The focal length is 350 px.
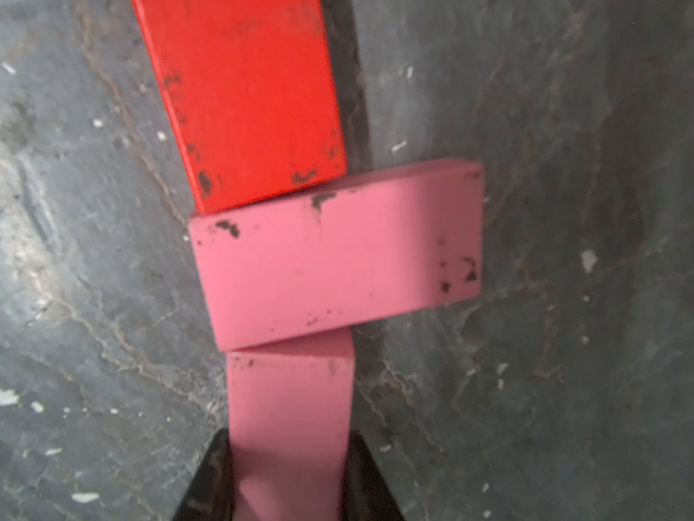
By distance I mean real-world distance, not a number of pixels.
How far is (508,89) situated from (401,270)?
0.049m

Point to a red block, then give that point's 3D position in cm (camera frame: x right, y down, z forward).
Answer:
[241, 61], at (-1.9, -3.3, 5.9)

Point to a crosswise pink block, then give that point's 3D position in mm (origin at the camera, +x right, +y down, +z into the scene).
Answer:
(343,256), at (-2, -1, 74)

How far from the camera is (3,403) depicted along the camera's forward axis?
7.7cm

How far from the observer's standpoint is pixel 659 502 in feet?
0.541

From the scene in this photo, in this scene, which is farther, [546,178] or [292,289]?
[546,178]

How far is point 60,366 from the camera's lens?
78 mm

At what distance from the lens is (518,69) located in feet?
0.290

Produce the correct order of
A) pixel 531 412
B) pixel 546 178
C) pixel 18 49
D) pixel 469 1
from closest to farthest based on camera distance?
pixel 18 49, pixel 469 1, pixel 546 178, pixel 531 412

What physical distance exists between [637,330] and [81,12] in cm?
17.1

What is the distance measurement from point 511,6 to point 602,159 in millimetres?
46

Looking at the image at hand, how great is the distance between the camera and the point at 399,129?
0.085m

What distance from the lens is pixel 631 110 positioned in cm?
10.1

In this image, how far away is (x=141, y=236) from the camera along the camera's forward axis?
0.075 meters

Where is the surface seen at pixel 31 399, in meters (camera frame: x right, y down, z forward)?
(-0.081, 0.034, 0.078)

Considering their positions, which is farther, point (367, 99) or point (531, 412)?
point (531, 412)

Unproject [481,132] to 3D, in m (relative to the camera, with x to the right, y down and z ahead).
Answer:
(0.032, -0.030, 0.091)

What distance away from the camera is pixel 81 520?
0.308ft

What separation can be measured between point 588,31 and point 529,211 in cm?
4.0
